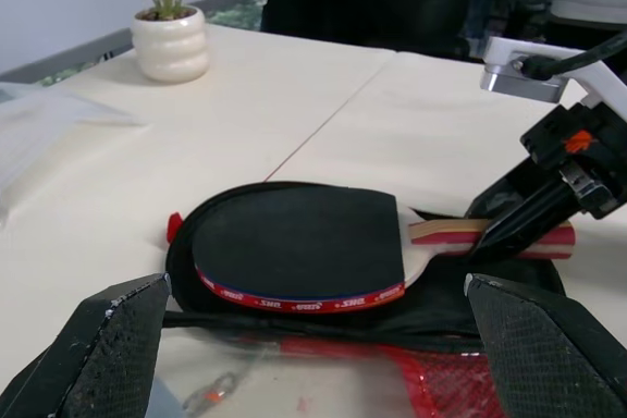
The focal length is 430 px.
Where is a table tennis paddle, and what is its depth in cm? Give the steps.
Position in the image: (308, 248)
Opposite edges: (193, 249), (468, 249)
Span in the image = 468 - 193 = 275 px
Physical span ≈ 18.7 cm
Depth = focal length · physical span / span in the image = 430 · 18.7 / 275 = 29.2 cm
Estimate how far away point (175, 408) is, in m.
0.237
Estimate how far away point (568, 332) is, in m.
0.068
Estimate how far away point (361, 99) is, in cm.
52.9
